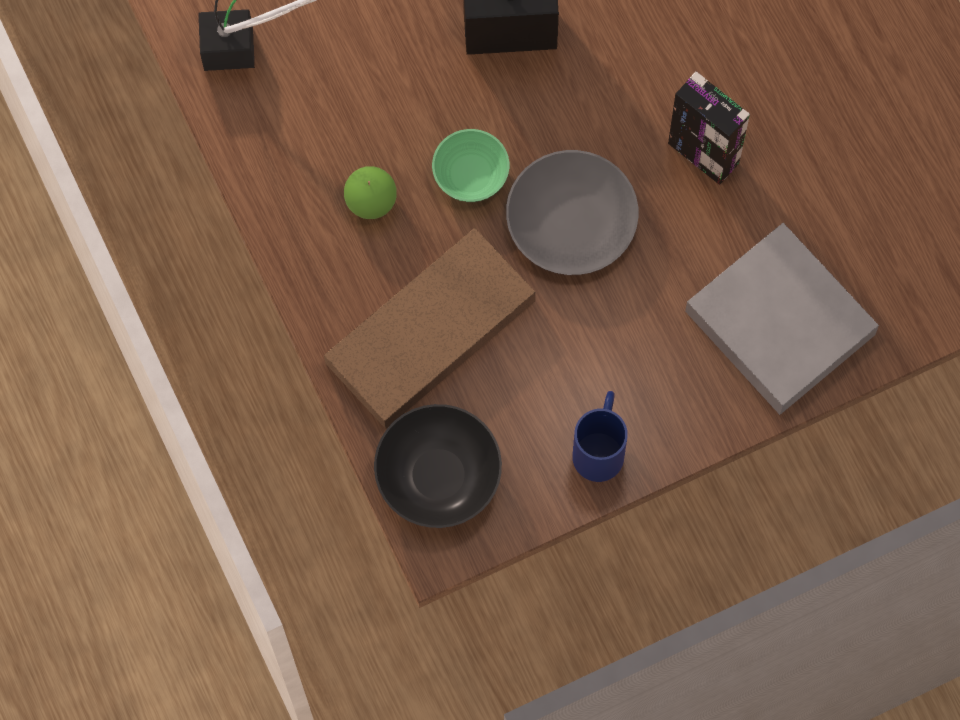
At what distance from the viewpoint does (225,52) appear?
3.979 metres

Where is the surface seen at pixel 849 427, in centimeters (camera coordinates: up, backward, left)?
(-10.5, -473.6, -57.3)

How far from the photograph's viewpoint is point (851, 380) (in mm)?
3908

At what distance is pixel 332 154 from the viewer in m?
4.001

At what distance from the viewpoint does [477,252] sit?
392.0 cm

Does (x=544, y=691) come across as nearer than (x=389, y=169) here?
No

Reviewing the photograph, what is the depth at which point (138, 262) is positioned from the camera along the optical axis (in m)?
4.821

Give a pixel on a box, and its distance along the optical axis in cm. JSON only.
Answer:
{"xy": [781, 318], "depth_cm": 388.7}

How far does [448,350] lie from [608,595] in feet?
2.937

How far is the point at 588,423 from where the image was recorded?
3828 mm

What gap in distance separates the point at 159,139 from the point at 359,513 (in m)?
0.697

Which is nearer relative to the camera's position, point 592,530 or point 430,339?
point 430,339

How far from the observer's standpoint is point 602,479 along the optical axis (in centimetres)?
386.0

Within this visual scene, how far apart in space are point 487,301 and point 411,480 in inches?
9.81

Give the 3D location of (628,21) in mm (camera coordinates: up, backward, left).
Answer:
(450, -4053, -197)

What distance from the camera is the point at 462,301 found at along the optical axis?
12.798 feet

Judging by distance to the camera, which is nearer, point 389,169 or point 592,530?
point 389,169

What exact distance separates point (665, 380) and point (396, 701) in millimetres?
934
